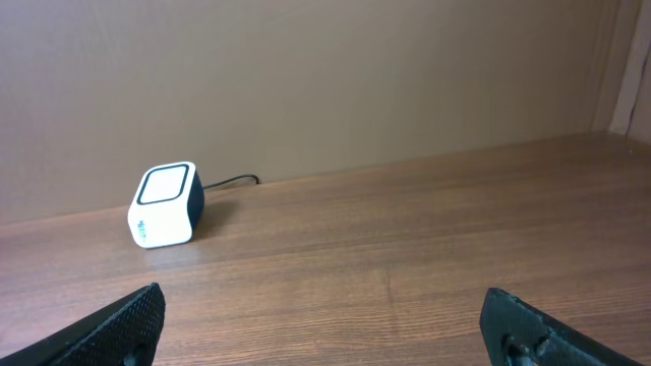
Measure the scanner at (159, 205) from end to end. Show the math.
Physical size ≈ 10.7 cm
Endpoints: (130, 210), (203, 199)
Size in pixels = √((203 − 130)² + (210 − 199)²) = 74 px
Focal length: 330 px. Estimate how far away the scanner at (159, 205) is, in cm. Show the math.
Depth = focal length × physical size / size in pixels = 330 × 10.7 / 74 = 47.7 cm
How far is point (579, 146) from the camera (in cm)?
55.0
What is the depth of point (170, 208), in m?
0.47
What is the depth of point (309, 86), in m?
0.56
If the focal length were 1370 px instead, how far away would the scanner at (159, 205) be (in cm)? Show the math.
Depth = focal length × physical size / size in pixels = 1370 × 10.7 / 74 = 198.1 cm
